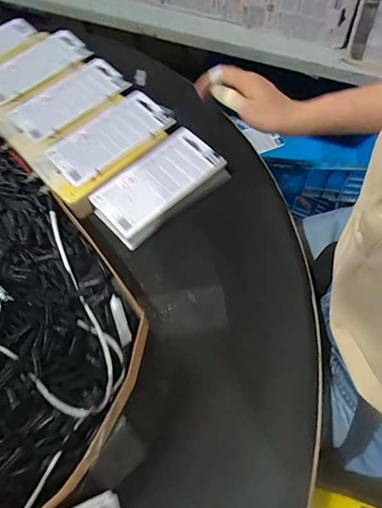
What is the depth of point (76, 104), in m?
0.616
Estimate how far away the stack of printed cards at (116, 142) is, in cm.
56.8
